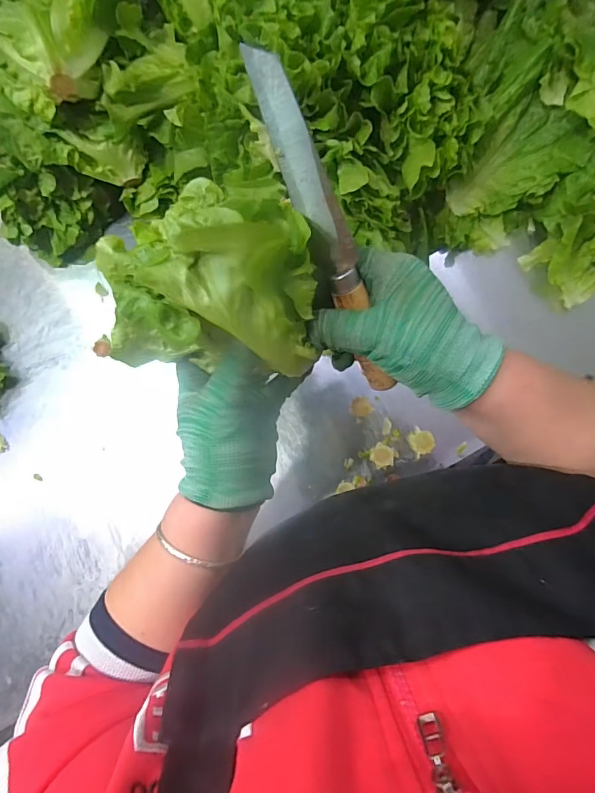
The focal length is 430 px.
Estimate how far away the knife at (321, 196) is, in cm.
24.2
